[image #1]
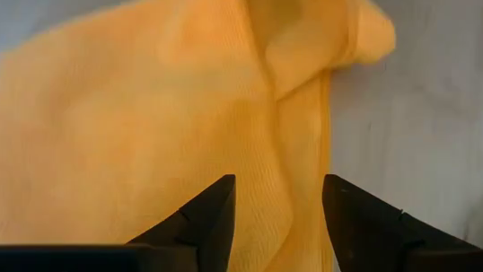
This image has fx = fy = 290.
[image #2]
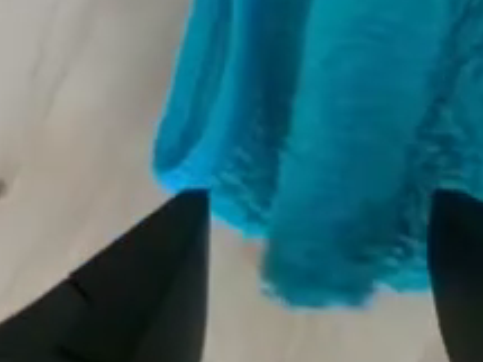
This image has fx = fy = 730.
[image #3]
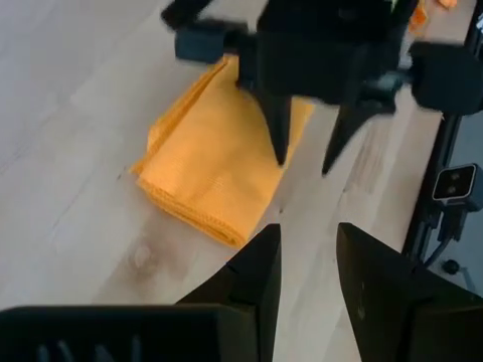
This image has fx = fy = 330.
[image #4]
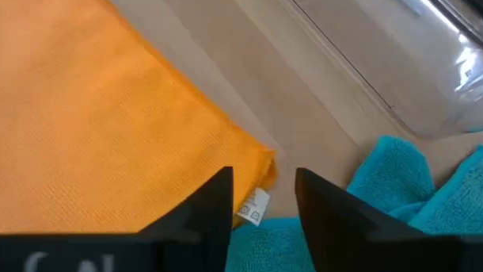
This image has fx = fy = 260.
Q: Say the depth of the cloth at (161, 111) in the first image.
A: 16.5 cm
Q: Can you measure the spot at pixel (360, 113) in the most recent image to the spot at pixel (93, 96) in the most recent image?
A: 19.5 cm
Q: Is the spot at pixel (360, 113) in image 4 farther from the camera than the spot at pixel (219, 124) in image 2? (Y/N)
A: Y
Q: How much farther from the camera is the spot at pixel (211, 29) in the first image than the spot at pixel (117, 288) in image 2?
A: 10.7 cm
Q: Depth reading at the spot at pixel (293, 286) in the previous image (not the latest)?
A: 28.0 cm
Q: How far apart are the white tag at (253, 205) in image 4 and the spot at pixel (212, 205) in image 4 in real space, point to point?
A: 10.0 cm
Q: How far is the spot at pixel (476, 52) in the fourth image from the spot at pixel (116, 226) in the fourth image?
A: 32.7 cm
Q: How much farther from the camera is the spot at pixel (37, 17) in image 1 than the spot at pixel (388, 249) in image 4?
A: 15.1 cm
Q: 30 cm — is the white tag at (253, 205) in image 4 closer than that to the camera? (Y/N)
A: Y
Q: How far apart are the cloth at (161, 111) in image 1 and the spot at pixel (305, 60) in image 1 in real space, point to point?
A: 8.9 cm
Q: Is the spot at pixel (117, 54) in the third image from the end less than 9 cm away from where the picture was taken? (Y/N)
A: N
